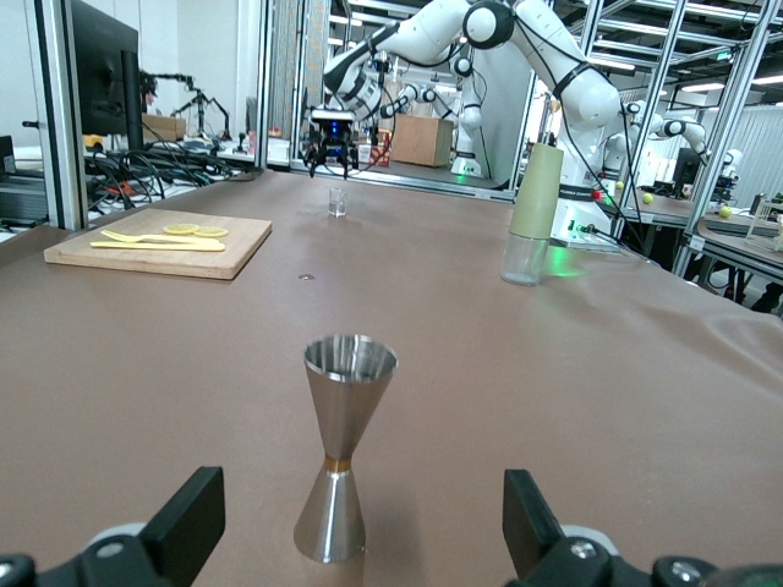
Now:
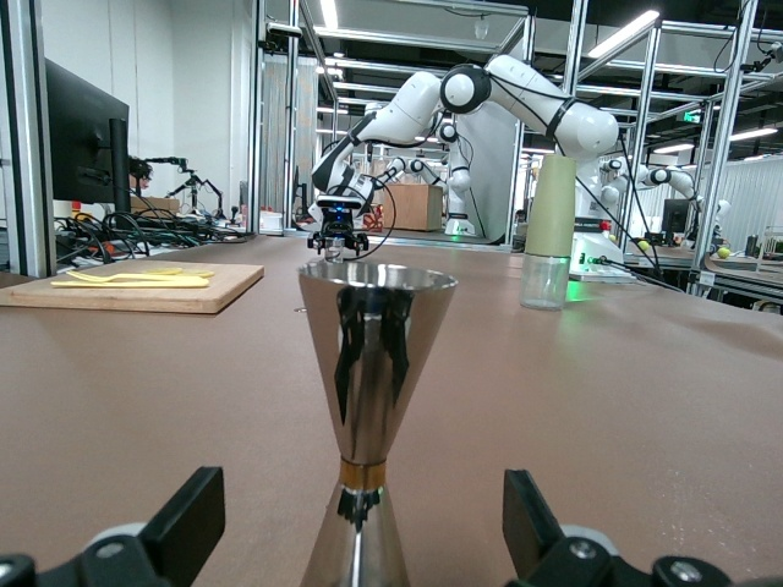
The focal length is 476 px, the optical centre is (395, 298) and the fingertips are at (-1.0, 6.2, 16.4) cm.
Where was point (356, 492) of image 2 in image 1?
[333, 475]
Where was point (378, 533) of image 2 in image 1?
[345, 506]
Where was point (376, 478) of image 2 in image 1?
[345, 467]
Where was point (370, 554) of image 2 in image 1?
[339, 522]
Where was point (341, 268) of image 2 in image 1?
[330, 347]
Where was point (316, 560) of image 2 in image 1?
[304, 519]
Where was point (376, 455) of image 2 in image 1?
[346, 452]
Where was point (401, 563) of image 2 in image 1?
[361, 525]
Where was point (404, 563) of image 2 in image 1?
[363, 525]
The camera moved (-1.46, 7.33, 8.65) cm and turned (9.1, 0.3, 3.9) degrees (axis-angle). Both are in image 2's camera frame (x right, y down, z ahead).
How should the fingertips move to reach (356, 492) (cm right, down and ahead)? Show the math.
Same point in image 1: (333, 475)
Lens distortion: small
With the camera's turn undone = (333, 475) rotated by (-9.1, -0.3, -3.9) degrees = (341, 572)
Parallax in y = 572 - 492 = 80 px
Pixels from centre = 572 - 298 = 274 px
Depth = (focal length · move down - pixels from centre · move ahead) / parallax = (476 · 7.33 - 274 · 8.65) / 80 = (3489.08 - 2370.1) / 80 = 1118.98 / 80 = 14.0 cm
Right of the camera = (x - centre x) · depth / focal length = (356 - 395) · 14.0 / 476 = -1.1 cm
Down from the camera = (y - centre y) · depth / focal length = (492 - 298) · 14.0 / 476 = 5.7 cm
Offset = (right, down, depth) - fingertips = (-1.1, 5.7, 14.0) - (-1.0, 6.2, 16.4) = (-0.1, -0.5, -2.4) cm
Is that point where the fingertips would close? yes
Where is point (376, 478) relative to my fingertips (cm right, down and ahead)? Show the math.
Same point in image 1: (345, 467)
Lens distortion: small
With the camera's turn undone = (345, 467) rotated by (-9.1, -0.3, -3.9) degrees = (354, 562)
Parallax in y = 562 - 478 = 84 px
Pixels from centre = 562 - 298 = 264 px
Depth = (focal length · move down - pixels from centre · move ahead) / parallax = (476 · 7.33 - 264 · 8.65) / 84 = (3489.08 - 2283.6) / 84 = 1205.48 / 84 = 14.4 cm
Right of the camera = (x - centre x) · depth / focal length = (376 - 395) · 14.4 / 476 = -0.6 cm
Down from the camera = (y - centre y) · depth / focal length = (478 - 298) · 14.4 / 476 = 5.4 cm
Offset = (right, down, depth) - fingertips = (-0.6, 5.4, 14.4) - (-1.0, 6.2, 16.4) = (0.4, -0.8, -2.0) cm
Is that point where the fingertips would close? yes
